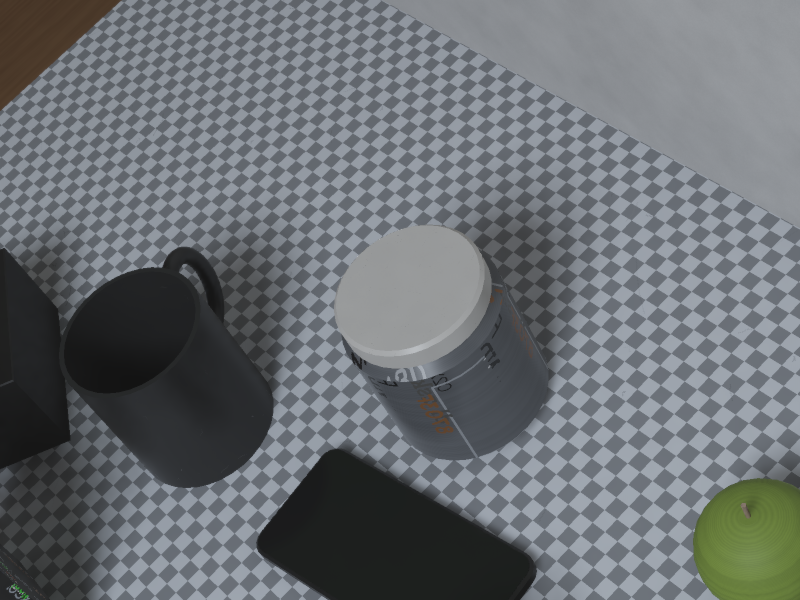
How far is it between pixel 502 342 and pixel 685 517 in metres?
0.13

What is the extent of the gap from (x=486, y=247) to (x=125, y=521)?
10.23 inches

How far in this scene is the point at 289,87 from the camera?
1.21 metres

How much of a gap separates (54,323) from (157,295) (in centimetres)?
14.1

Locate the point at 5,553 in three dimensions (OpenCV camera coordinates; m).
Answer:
(-0.219, 0.141, 1.024)

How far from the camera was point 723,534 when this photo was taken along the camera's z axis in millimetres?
840

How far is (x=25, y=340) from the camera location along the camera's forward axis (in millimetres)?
1094

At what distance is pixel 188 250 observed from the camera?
3.442 feet

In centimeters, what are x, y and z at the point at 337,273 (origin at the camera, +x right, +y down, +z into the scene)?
(-3.7, -1.6, 110.1)

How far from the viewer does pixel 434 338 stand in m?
0.91

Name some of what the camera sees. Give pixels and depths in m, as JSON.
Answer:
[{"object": "phone", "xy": [386, 541], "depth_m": 0.966}]

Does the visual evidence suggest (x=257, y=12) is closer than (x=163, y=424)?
No

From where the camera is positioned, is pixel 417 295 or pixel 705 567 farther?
pixel 417 295

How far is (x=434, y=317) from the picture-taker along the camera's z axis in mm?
915

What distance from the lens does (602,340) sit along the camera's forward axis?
1001 mm

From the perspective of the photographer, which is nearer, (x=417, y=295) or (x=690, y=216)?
(x=417, y=295)

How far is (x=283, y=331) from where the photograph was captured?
3.575ft

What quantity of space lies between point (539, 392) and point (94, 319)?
9.99 inches
